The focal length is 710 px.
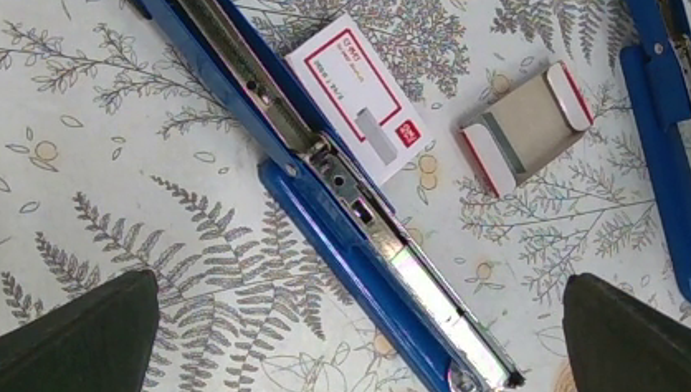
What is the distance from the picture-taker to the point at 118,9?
0.278 metres

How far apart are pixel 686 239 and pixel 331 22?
227 mm

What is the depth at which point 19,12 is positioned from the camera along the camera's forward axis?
0.863ft

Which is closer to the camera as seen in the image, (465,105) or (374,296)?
(374,296)

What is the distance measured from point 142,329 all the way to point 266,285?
0.497 ft

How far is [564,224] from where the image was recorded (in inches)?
14.22

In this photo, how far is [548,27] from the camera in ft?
1.210

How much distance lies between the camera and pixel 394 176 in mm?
322

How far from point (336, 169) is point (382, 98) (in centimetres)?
4.7

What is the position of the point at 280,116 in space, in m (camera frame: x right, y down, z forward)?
(-0.025, -0.031, 0.277)

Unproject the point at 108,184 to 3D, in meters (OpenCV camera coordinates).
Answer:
(-0.089, -0.004, 0.271)

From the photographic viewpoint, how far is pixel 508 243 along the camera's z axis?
345mm

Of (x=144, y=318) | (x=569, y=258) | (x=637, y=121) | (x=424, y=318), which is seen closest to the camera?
(x=144, y=318)

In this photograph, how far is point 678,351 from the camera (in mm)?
97

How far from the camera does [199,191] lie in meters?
0.285

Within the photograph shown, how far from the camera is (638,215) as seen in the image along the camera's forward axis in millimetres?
385

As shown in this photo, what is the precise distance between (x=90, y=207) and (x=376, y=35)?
0.477 ft

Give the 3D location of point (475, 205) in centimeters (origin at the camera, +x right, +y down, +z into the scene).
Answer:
(6.2, 0.5, 33.9)

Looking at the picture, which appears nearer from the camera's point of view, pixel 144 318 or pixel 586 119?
pixel 144 318

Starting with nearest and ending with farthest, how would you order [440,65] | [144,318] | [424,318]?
[144,318], [424,318], [440,65]

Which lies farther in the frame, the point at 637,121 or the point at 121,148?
the point at 637,121

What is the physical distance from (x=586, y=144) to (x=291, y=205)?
0.173 metres

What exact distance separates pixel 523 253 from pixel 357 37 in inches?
5.28
